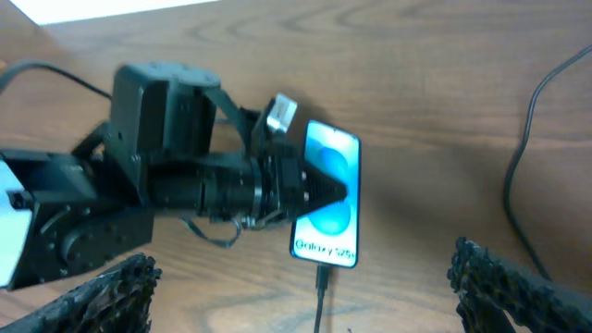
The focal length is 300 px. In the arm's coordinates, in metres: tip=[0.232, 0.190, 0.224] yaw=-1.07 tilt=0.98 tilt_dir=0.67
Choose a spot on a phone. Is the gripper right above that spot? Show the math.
Phone: pixel (326, 230)
Going straight down, the gripper lands at: (352, 320)
Offset right in the picture ≈ -0.016 m
Offset up in the picture ≈ 0.078 m
Picture right, in the arm's axes = (cos(yaw), sin(yaw)) = (cos(-1.07), sin(-1.07)) = (0.480, -0.877)
Picture up, in the arm's axes = (-sin(yaw), cos(yaw)) = (0.877, 0.480)
Move = offset right * picture right + offset up * picture up = -0.016 * (0.480, -0.877) + 0.078 * (0.877, 0.480) = (0.061, 0.051) m
New position = tip + move = (0.232, 0.190) + (0.061, 0.051) = (0.293, 0.241) m
Distance to move = sqrt(0.061^2 + 0.051^2) = 0.080 m
Lined up (within 0.02 m)? 0.080 >= 0.02, so no
